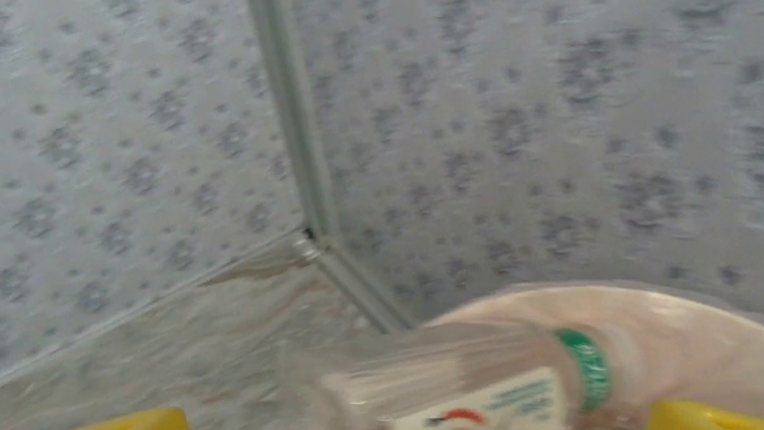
The bin @ column 723, row 327 sits 19.5 centimetres from the gripper's fingertips.
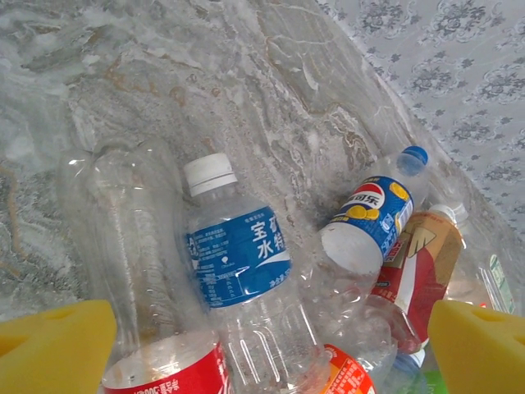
The red-and-tan labelled bottle @ column 418, row 263 sits 23.4 centimetres from the gripper's fingertips.
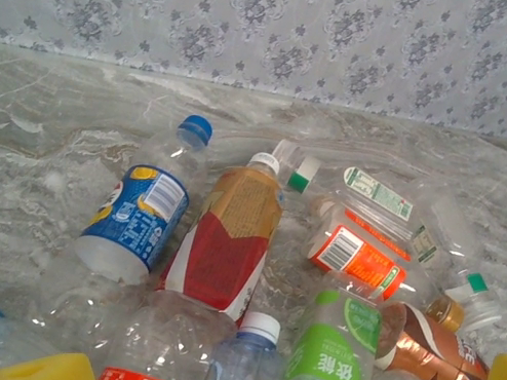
The red-and-tan bottle @ column 229, row 239 sits 21.3 centimetres from the gripper's fingertips.
